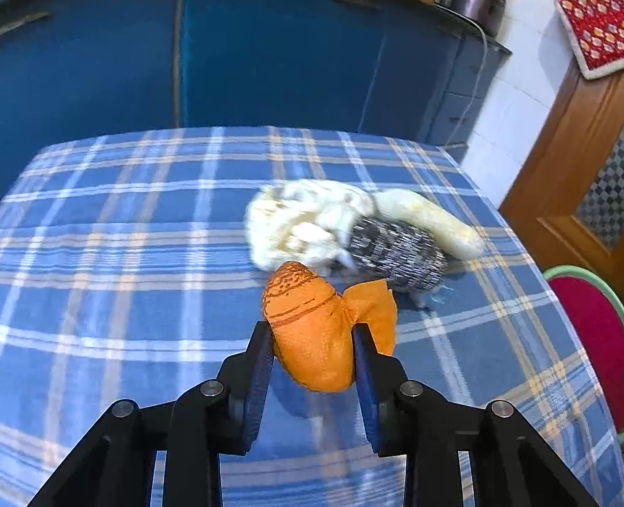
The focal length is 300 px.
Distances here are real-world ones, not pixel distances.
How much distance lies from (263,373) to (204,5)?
1.694ft

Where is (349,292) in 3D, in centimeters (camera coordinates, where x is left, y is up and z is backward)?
(-1.7, -1.8, -13.4)

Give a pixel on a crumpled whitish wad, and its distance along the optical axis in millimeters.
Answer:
(302, 221), 167 millimeters

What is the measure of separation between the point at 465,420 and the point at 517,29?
144.6cm

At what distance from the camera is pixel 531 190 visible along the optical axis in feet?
3.283

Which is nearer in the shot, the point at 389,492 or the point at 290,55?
the point at 389,492

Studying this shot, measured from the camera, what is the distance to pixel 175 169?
259 millimetres

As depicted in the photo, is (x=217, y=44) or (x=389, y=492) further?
(x=217, y=44)

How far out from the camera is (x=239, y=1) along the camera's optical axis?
0.360 m

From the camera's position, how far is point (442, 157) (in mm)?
371

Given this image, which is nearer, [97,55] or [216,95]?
[97,55]

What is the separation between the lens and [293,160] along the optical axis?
0.972ft

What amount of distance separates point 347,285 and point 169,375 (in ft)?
0.403

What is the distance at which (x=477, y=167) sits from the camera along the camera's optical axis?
4.062 ft

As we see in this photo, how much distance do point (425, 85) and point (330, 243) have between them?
859 millimetres

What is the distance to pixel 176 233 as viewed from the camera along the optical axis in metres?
0.206

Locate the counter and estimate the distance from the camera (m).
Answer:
(101, 261), 0.177 m

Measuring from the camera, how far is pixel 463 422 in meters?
0.066

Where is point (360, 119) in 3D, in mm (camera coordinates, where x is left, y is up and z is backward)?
(-127, 352, -737)
